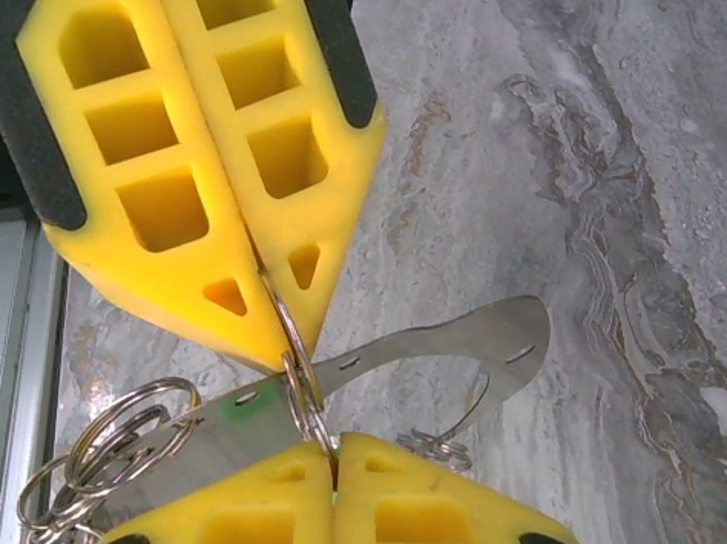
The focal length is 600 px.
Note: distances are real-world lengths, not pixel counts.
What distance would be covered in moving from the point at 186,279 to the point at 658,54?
0.419 meters

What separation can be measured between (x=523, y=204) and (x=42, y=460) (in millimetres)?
265

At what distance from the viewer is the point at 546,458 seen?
260 millimetres

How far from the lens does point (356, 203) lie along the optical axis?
8.8 cm

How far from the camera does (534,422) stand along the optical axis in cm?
26.8

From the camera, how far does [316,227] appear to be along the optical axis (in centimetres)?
8.6

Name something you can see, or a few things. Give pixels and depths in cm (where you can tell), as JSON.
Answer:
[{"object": "keyring", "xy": [299, 359]}, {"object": "silver key", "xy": [448, 342], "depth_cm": 28.2}]

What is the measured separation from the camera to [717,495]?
0.839 ft

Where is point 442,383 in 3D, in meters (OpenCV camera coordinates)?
(0.035, 0.050, 0.275)

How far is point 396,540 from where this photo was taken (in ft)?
0.245

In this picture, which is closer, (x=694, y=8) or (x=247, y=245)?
(x=247, y=245)

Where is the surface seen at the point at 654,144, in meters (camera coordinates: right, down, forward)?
(0.171, -0.076, 0.360)

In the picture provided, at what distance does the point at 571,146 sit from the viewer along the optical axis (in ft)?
1.168

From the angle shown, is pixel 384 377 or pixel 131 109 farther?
pixel 384 377

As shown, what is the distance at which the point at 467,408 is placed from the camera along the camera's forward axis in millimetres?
270

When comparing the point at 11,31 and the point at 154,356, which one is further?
the point at 154,356

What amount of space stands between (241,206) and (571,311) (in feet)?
0.809
